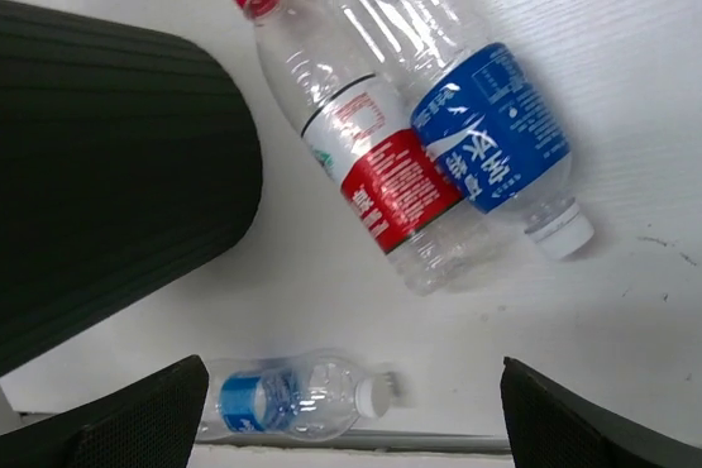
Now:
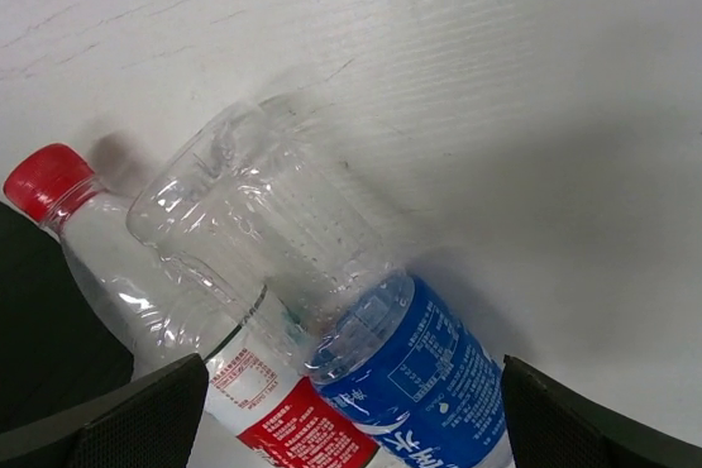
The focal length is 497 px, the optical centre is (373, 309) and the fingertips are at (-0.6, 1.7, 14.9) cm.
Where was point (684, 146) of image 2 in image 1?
out of view
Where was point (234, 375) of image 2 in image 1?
[355, 110]
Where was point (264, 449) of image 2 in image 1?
[364, 187]
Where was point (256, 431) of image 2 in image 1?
[360, 166]
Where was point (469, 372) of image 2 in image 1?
[534, 99]
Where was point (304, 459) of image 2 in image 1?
[394, 196]
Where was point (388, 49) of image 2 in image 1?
out of view
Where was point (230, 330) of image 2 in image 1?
[359, 76]
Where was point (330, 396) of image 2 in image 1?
[426, 110]
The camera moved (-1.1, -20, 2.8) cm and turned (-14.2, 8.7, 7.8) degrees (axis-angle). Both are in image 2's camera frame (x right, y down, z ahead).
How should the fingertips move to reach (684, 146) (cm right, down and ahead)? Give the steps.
Match in image 1: out of view, so can't triangulate
Depth by eye ≈ 16.6 cm
Right of the camera ≈ 10.6 cm
Down from the camera ≈ -5.6 cm
From the fingertips = (right, down, depth) − fingertips = (10.6, -5.6, 16.6) − (-0.6, 1.7, 14.9) = (11.2, -7.3, 1.7) cm
If I closed now, would that point be between the fingertips? no
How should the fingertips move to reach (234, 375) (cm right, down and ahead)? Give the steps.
Match in image 1: (355, 110)
Lens distortion: small
Without the rotation = (355, 110) rotated by (14.2, -8.7, -7.8) degrees = (229, -48)
Parallax in y = -48 − 375 = -423 px
Pixels from centre = -48 − 309 = -357 px
Depth = (focal length × move down − pixels from centre × move ahead) / parallax = (497 × (-20) − (-357) × 2.8) / (-423) = (-9940 − (-999.6)) / (-423) = -8940.4 / (-423) = 21.1 cm
Right of the camera = (x − centre x) × depth / focal length = (234 − 373) × 21.1 / 497 = -5.9 cm
Down from the camera = (y − centre y) × depth / focal length = (375 − 309) × 21.1 / 497 = 2.8 cm
From the fingertips = (right, down, depth) − fingertips = (-5.9, 2.8, 21.1) − (-0.6, 1.7, 14.9) = (-5.3, 1.1, 6.2) cm
If I closed now, would that point be between the fingertips? no
